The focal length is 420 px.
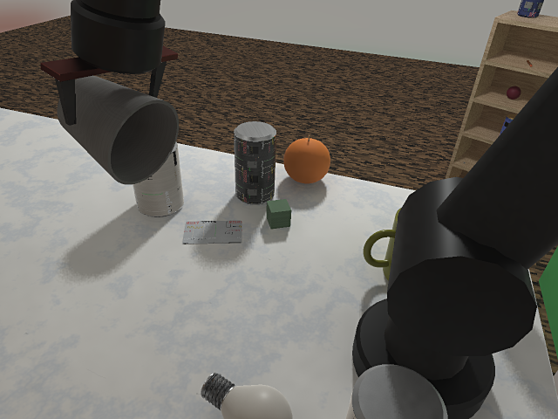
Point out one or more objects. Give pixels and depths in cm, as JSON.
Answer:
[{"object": "card", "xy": [212, 232], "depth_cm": 62.9}, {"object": "cup", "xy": [135, 136], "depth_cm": 43.5}, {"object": "can", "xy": [255, 161], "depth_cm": 64.3}, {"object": "block", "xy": [278, 214], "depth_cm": 63.0}]

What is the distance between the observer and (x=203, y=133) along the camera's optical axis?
9.416 feet

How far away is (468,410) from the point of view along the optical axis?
39.0 cm

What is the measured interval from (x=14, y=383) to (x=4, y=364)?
30mm

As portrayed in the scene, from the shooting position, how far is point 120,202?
0.685 meters

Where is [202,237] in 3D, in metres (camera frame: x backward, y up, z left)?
(-0.619, -0.041, 0.113)

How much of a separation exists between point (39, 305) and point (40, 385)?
0.113m

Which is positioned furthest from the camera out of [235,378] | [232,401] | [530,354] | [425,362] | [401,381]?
[530,354]

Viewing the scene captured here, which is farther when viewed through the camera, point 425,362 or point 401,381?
point 425,362

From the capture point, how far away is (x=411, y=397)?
0.968 ft

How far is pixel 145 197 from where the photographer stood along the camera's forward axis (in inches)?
24.91

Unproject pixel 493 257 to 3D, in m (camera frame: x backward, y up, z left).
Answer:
(-0.298, -0.034, -0.153)

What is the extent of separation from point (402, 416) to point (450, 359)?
0.127 meters

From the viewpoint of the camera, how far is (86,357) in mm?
450

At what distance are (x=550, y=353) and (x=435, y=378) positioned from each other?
1.420m

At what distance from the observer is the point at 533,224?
11.26 inches

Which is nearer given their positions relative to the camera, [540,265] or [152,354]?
[152,354]

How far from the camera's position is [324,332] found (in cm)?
48.9
